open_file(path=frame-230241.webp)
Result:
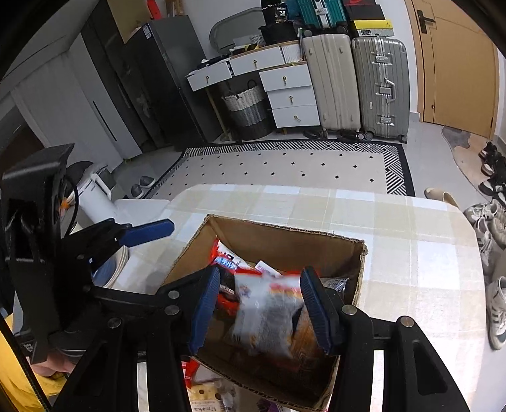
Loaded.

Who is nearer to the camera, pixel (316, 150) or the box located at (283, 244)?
box located at (283, 244)

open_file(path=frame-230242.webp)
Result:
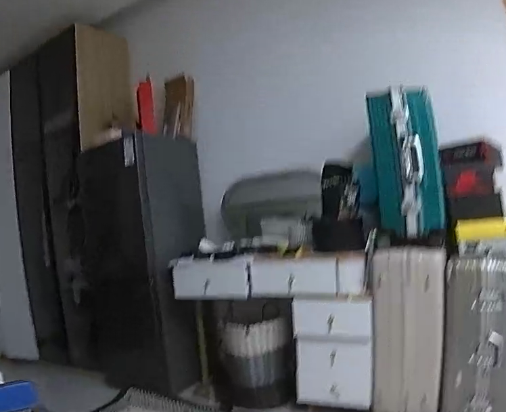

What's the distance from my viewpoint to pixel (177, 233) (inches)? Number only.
94

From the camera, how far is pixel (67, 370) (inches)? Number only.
107

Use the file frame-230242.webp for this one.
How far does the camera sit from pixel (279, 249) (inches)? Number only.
81

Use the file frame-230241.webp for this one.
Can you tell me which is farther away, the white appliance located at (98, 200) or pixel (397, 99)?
pixel (397, 99)

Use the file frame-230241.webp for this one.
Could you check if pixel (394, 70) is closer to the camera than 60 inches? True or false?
True.

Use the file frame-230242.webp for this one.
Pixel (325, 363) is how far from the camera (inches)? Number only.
72

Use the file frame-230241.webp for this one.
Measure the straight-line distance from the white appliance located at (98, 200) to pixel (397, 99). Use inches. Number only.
74

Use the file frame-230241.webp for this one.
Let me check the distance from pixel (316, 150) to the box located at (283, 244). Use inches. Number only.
54

